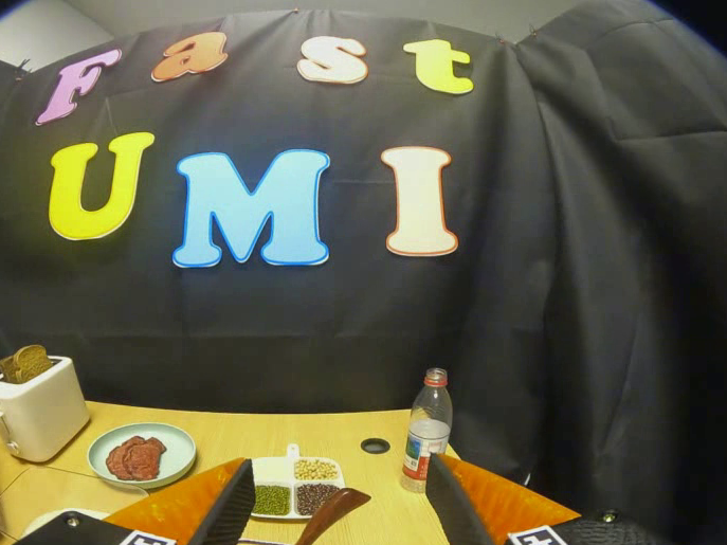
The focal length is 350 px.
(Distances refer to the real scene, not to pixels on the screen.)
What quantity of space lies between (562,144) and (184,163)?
921 mm

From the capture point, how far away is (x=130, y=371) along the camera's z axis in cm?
64.3

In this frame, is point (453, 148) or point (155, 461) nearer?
point (155, 461)

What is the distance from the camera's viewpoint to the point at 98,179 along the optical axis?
635mm

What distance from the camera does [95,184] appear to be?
0.633 meters

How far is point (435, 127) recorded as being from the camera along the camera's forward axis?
79.8cm

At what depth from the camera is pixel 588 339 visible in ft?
1.831

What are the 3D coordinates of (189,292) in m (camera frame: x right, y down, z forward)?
(-0.382, 0.041, 0.683)

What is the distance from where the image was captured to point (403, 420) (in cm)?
64.7

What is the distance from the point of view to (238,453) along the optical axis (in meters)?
0.492

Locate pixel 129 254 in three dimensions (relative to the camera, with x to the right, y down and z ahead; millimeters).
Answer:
(-535, -67, 654)

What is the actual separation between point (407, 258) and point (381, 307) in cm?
13.9

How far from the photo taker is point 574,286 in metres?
0.615

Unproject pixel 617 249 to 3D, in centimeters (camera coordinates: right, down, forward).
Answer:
(53.1, -7.8, 56.6)

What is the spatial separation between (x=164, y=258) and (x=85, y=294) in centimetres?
24.7

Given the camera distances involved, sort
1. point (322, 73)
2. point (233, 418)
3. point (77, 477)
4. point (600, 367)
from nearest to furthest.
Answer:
point (77, 477) < point (600, 367) < point (233, 418) < point (322, 73)

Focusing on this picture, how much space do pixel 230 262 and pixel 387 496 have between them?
60.0cm

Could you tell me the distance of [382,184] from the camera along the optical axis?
0.769m

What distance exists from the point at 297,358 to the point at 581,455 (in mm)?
666

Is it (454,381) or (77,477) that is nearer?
(77,477)

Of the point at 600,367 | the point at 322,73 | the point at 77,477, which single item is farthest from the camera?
the point at 322,73

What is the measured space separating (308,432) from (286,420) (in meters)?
0.073
